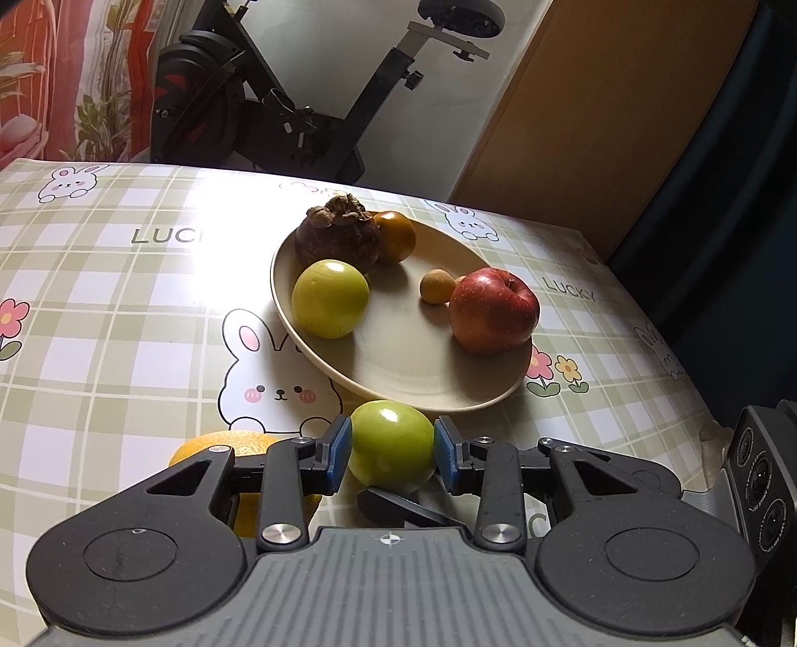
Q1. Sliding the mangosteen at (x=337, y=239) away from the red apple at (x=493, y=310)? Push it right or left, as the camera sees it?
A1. left

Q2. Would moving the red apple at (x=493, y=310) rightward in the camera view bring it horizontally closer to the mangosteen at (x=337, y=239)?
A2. no

